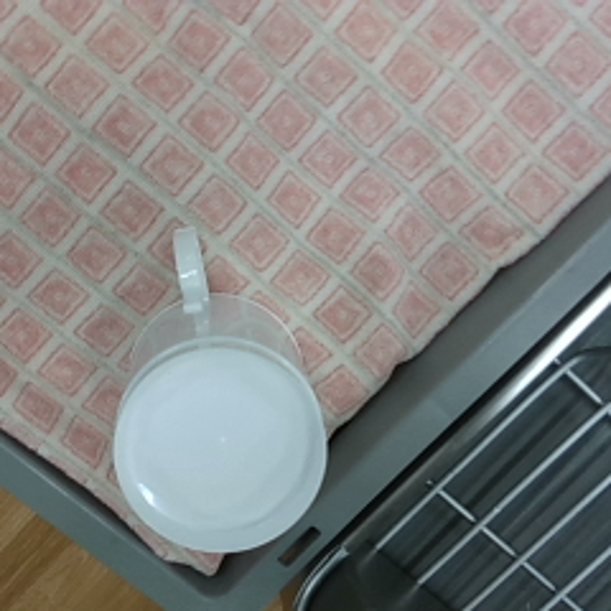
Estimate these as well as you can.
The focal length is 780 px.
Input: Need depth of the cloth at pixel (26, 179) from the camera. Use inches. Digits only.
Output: 11.7
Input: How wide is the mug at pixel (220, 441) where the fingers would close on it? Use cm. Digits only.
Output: 6.2
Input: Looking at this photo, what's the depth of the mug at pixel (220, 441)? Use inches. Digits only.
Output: 9.6
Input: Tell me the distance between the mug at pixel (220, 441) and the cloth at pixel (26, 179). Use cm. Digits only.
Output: 12.8
